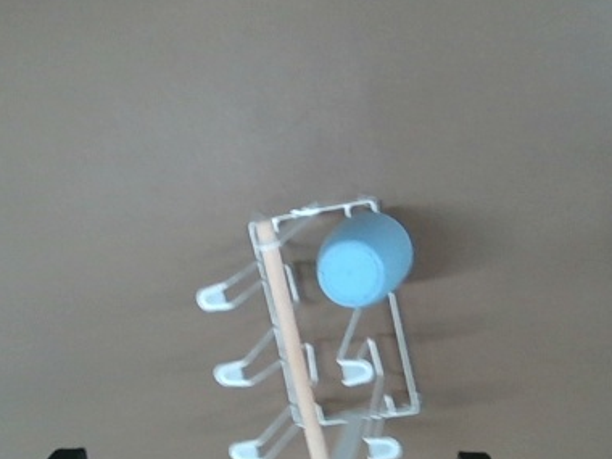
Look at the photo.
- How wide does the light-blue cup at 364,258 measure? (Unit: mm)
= 68
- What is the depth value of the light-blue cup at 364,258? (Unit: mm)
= 476
